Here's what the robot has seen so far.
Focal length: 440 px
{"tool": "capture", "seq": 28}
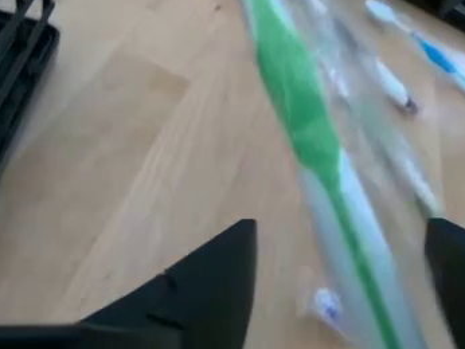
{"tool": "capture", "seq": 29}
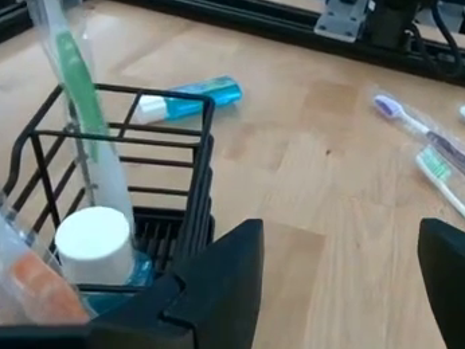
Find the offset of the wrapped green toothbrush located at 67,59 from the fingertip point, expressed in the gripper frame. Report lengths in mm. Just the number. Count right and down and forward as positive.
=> (-101, -34, 75)
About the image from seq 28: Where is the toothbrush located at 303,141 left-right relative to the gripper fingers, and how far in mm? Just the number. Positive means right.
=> -8
